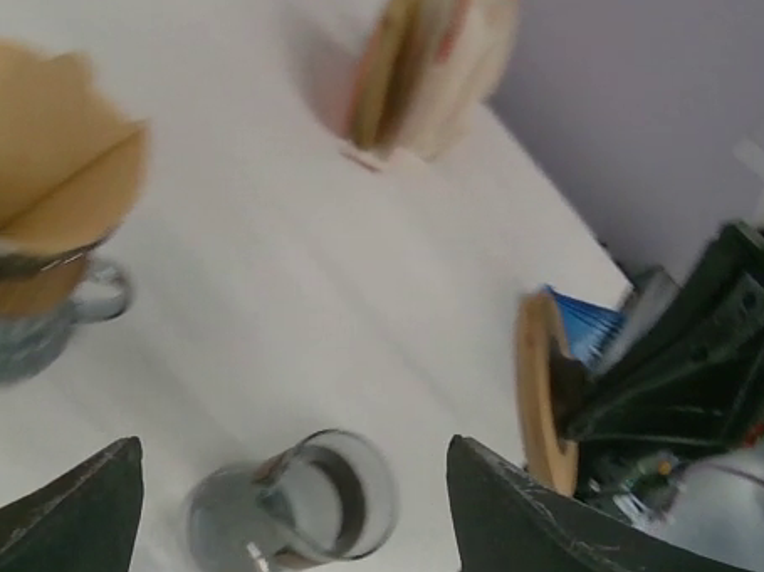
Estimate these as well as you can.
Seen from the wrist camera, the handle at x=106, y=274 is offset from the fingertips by 0.140 m to the left.
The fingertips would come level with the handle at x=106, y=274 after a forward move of 0.280 m.
